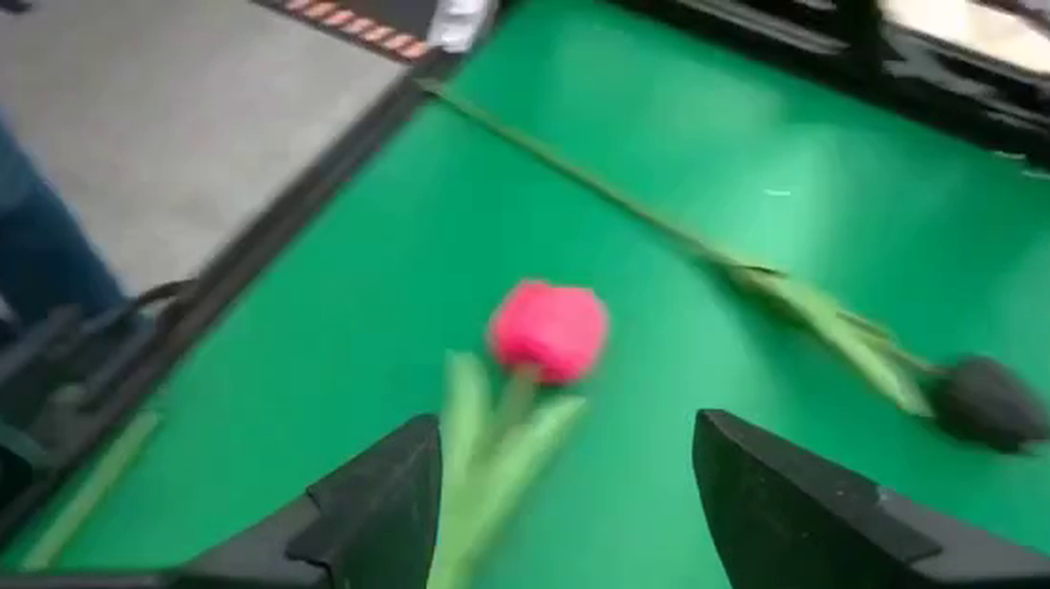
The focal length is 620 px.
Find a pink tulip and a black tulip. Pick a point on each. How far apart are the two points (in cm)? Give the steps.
Pink tulip: at (548, 326), depth ≈ 23.4 cm
Black tulip: at (992, 400), depth ≈ 24.5 cm
Offset in the image plane ≈ 18.1 cm
Depth offset = 24.5 - 23.4 = 1.1 cm
Total distance = √(offset in the image plane² + depth offset²) = √(18.1² + 1.1²) = 18.1 cm
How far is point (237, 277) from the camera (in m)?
0.255
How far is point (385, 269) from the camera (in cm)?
26.6
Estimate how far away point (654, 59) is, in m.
0.365
